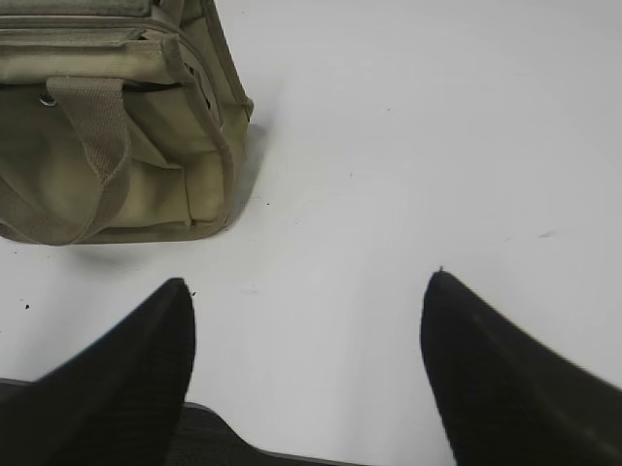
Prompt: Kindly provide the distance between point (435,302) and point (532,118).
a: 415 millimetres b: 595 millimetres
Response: a

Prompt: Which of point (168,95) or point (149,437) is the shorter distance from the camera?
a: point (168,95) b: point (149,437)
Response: b

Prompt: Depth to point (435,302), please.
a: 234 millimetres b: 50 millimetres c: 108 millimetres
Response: c

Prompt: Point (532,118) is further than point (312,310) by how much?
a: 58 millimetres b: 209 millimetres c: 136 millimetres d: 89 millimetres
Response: d

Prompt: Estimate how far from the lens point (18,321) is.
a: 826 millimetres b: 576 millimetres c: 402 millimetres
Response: c

